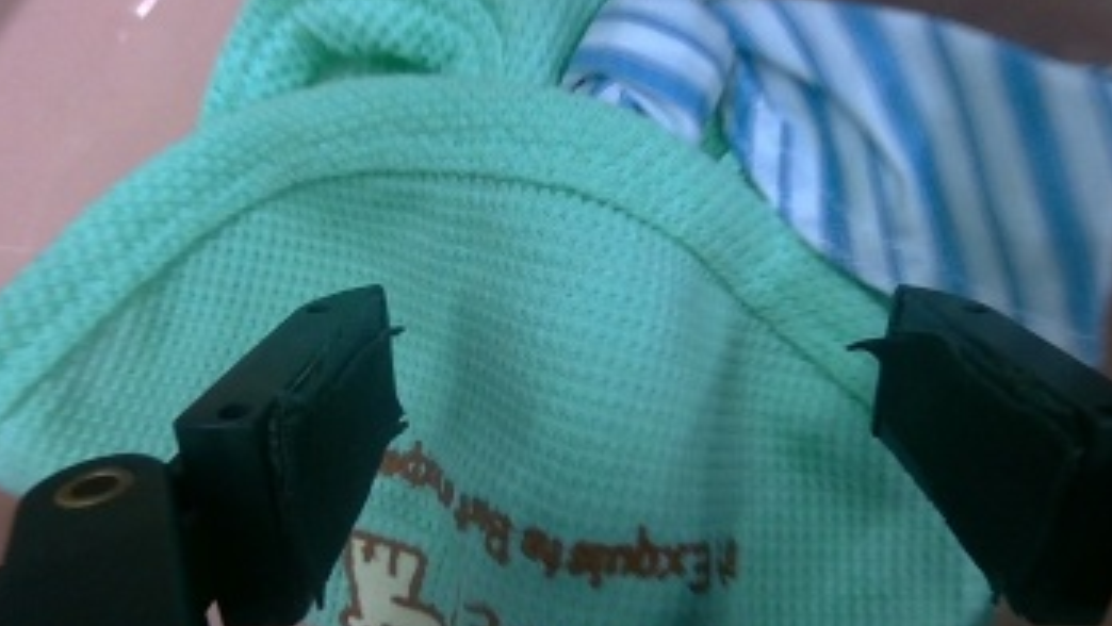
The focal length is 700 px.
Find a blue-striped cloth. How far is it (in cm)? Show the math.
Pixel: (934, 145)
Endpoints: (822, 250), (895, 12)
Span in the image = √((895 - 822)² + (250 - 12)²) = 249 px
Real span ≈ 3.5 cm
Distance from the camera = focal length × real span / span in the image = 700 × 3.5 / 249 = 9.8 cm
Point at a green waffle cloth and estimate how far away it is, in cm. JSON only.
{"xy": [650, 544], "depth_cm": 10.2}
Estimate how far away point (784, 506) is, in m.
0.116
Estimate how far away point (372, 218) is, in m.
0.107
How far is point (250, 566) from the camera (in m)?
0.071
